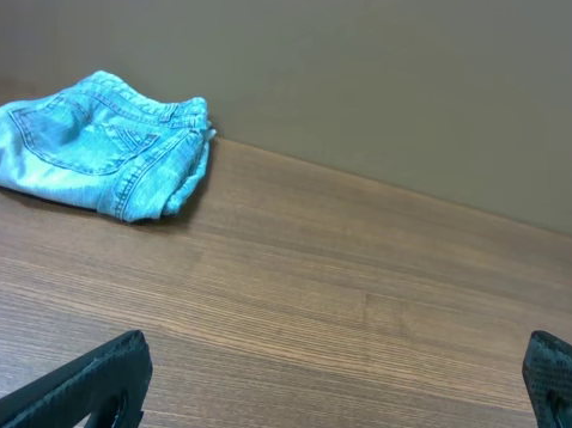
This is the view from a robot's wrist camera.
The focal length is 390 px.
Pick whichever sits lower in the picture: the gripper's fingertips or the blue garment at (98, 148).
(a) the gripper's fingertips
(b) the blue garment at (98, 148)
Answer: (a)
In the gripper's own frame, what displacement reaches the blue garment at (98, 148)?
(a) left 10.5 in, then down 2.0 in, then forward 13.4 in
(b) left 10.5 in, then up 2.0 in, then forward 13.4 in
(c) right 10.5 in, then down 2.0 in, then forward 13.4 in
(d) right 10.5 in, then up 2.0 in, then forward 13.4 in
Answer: (a)
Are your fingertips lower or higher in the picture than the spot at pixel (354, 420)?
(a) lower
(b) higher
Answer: (b)
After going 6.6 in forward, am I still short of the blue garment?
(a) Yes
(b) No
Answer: (a)
